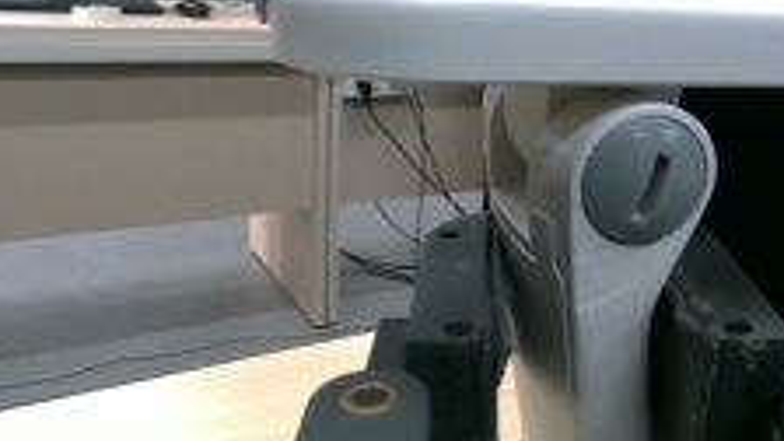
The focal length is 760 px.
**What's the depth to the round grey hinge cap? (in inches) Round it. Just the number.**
3

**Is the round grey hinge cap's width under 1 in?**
Yes

